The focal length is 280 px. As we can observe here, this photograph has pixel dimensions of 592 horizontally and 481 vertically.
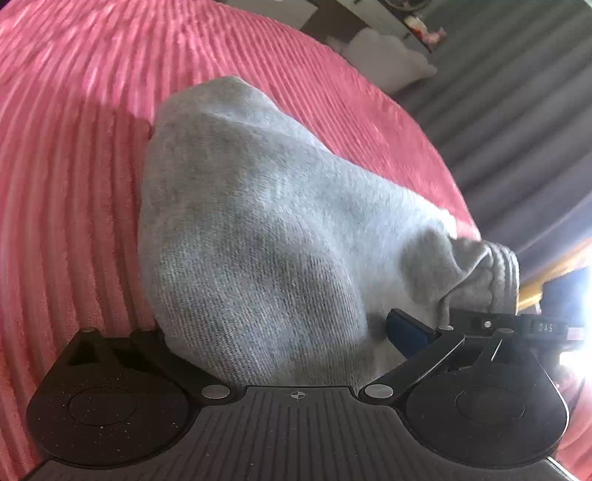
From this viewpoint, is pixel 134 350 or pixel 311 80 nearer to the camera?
pixel 134 350

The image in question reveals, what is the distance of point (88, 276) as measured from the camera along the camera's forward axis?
0.319ft

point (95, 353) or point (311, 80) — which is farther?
point (311, 80)

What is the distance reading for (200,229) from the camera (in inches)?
3.47

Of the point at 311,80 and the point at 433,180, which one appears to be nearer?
the point at 311,80

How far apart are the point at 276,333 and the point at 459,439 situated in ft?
0.21

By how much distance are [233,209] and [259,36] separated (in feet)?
1.15

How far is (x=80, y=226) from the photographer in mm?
101

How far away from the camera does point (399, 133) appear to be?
0.44 m

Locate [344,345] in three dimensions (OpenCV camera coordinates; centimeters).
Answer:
(1.7, 3.6, 9.8)

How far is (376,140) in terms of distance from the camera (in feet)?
1.16

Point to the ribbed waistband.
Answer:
[496,274]

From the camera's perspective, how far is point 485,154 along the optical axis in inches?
41.75

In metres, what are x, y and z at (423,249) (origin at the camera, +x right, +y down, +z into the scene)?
(0.077, 0.001, 0.158)

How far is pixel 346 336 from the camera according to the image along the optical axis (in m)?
0.10

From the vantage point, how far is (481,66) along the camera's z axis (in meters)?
1.02

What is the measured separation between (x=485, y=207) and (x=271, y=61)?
119.6 cm

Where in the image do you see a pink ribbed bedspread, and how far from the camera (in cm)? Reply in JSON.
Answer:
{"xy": [67, 167], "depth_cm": 10.4}

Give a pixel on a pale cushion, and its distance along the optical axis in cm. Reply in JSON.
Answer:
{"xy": [389, 59], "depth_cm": 106.5}

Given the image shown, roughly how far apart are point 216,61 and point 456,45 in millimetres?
1733
